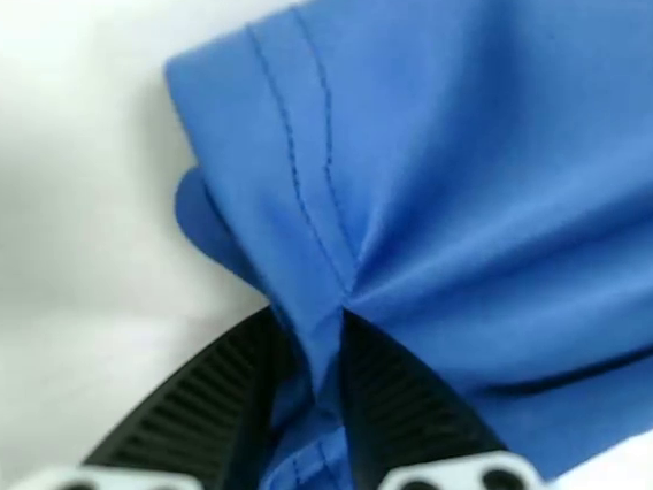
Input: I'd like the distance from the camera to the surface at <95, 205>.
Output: ~10 centimetres
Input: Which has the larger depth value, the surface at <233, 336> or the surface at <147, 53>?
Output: The surface at <233, 336>
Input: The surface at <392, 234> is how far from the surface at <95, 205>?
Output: ~6 centimetres
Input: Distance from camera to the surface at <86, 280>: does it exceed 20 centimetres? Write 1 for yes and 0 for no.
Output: 0
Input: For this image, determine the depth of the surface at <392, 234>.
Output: ~12 centimetres
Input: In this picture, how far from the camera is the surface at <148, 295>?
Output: ~12 centimetres
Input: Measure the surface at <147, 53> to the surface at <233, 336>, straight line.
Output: ~6 centimetres
